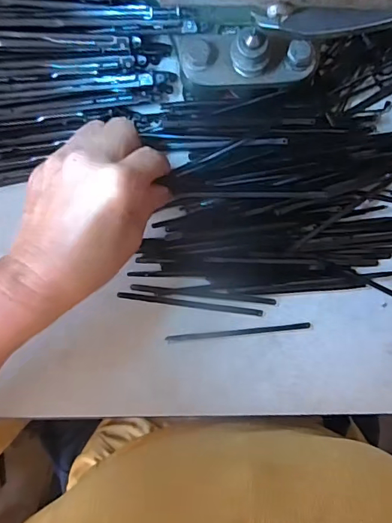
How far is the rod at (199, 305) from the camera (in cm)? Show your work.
Endpoints: (117, 294), (263, 313)
Actual size ≈ 10.1 cm
Apparent size = √((263 − 117)² + (313 − 294)²) = 147 px
Focal length ≈ 470 px
Distance = focal length × actual size ÷ apparent size = 470 × 10.1 ÷ 147 = 32.3 cm
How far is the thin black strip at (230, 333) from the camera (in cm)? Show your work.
Endpoints: (165, 340), (312, 326)
Actual size ≈ 10.3 cm
Apparent size = √((312 − 165)² + (340 − 326)²) = 148 px
Distance = focal length × actual size ÷ apparent size = 470 × 10.3 ÷ 148 = 32.7 cm
